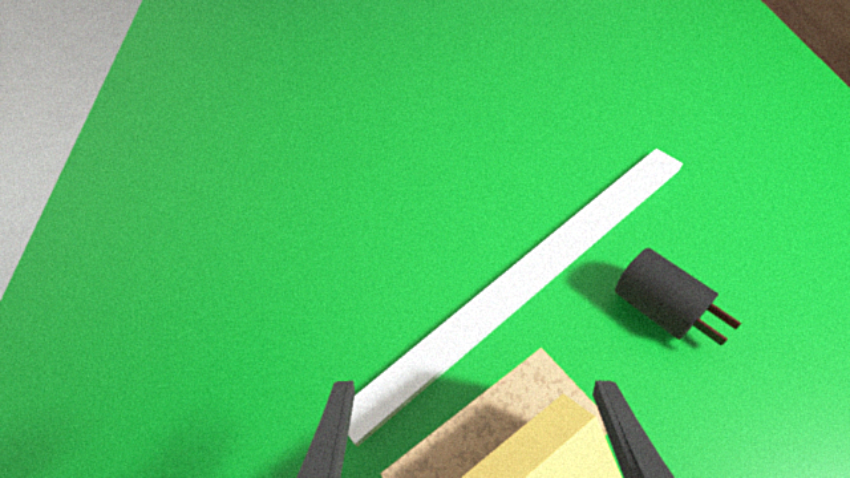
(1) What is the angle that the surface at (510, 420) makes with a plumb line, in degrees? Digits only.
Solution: 90
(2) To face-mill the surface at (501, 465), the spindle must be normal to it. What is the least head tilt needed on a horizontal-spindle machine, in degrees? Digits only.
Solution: 55
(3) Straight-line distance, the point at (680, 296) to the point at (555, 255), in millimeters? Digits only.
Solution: 78
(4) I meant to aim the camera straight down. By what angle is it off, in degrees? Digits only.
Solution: 36
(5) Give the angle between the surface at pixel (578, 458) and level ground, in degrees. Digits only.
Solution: 55
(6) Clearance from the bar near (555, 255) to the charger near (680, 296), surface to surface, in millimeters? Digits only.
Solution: 33
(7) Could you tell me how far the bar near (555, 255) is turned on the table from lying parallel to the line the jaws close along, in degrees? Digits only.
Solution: 40
